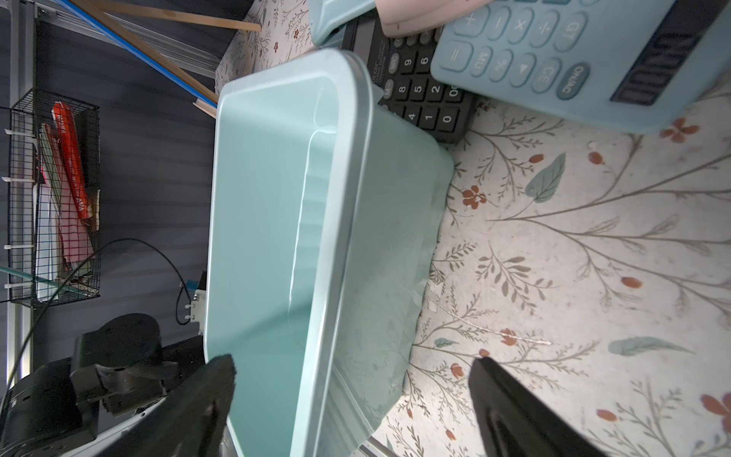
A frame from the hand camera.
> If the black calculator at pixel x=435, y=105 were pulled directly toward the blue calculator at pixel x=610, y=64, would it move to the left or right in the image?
right
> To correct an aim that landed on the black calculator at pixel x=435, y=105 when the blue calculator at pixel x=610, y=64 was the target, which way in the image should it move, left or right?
right
